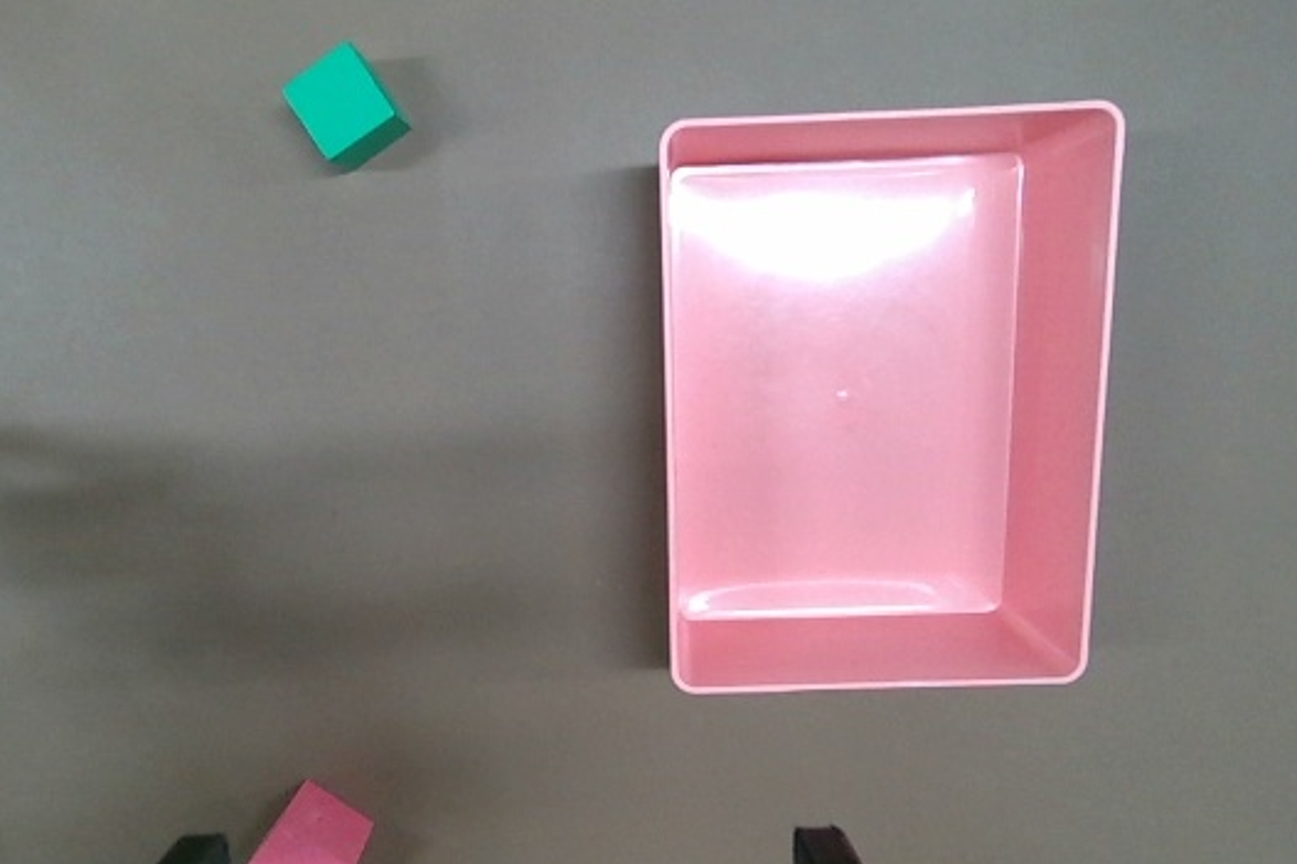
Were the green foam cube at <338, 97> and the pink tray at <892, 281> placed side by side, the wider one would be the pink tray.
For the green foam cube at <338, 97> versus the pink tray at <892, 281> in the camera frame, the vertical direction is up.
Carrying the green foam cube at <338, 97> to the pink tray at <892, 281> means a horizontal move to the right in the frame.
